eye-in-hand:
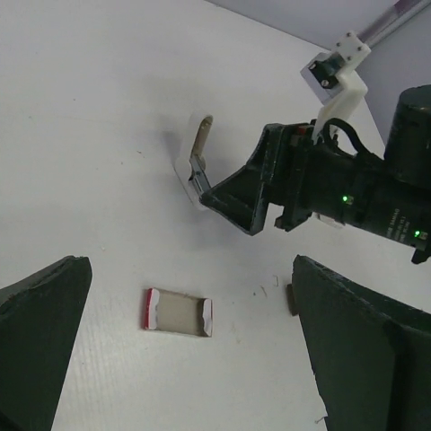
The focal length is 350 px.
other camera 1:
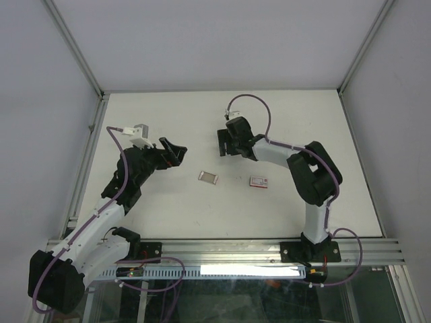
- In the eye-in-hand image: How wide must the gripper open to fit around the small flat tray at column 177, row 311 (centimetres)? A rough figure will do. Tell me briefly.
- That'd be about 4 centimetres.
